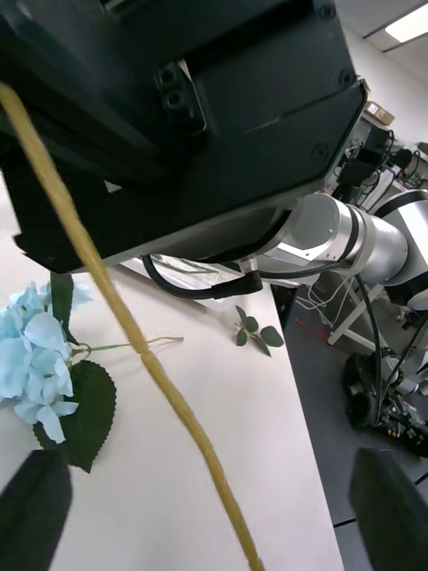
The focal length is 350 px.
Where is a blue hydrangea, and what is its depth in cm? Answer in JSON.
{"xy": [35, 355], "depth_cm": 31.9}
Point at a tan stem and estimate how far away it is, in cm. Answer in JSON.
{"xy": [40, 161], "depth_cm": 6.4}
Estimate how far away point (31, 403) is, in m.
0.32
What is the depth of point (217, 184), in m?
0.10
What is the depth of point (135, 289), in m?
0.64
